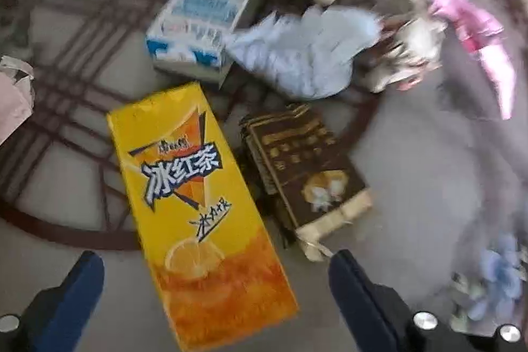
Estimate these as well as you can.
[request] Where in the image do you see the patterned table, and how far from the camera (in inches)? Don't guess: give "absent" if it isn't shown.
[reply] 407,216, 7in
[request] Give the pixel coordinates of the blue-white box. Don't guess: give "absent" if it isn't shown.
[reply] 208,12
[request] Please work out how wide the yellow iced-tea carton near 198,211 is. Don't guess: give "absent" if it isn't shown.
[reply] My estimate is 2in.
